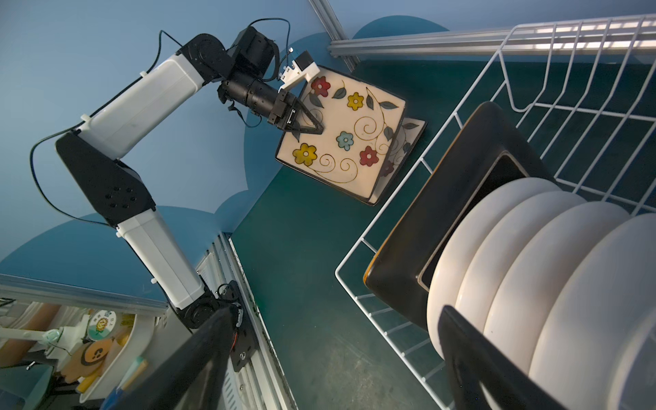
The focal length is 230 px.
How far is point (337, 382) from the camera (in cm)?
37.5
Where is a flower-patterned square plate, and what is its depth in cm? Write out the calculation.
Location: (342, 157)
Opposite edges: (322, 181), (364, 82)
Size in pixels = √((364 − 322)² + (181 − 82)²) = 108 px
True size ≈ 20.5 cm
Distance = focal length × true size ÷ size in pixels = 230 × 20.5 ÷ 108 = 43.7 cm
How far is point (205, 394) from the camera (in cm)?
8.2
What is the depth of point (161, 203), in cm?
66.6
